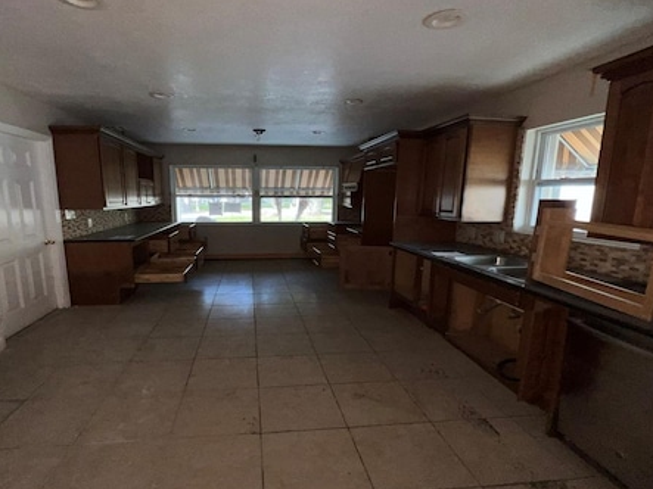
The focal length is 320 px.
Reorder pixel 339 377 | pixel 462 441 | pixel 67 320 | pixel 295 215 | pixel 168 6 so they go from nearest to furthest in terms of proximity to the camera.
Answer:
pixel 168 6 → pixel 462 441 → pixel 339 377 → pixel 67 320 → pixel 295 215

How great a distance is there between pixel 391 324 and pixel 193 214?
4845 millimetres

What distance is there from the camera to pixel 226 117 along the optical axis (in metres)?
3.95

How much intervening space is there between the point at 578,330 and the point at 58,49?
3.72 metres

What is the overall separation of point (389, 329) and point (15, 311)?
382cm

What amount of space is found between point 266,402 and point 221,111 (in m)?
3.22

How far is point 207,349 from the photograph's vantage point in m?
2.80

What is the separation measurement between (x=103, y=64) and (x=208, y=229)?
4430mm

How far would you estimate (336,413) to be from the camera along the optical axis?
2.11 meters

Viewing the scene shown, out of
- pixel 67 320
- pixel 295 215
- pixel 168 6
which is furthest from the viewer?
pixel 295 215

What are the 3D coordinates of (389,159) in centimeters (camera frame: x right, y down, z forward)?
(76, -110, 417)

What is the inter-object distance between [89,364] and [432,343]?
306 centimetres

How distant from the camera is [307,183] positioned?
6879mm

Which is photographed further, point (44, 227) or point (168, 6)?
point (44, 227)

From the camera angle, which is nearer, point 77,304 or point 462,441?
point 462,441

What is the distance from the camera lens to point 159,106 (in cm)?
341

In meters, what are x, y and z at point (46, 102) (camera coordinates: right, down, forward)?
(-3.20, -1.62, 3.19)

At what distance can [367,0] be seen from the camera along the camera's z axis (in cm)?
163

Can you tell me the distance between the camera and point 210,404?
2084 millimetres

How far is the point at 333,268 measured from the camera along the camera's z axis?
607 cm

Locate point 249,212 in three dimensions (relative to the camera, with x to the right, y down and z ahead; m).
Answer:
(-1.73, -0.70, 6.67)

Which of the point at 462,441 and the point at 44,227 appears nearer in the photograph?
the point at 462,441

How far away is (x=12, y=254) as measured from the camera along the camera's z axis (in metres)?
2.76
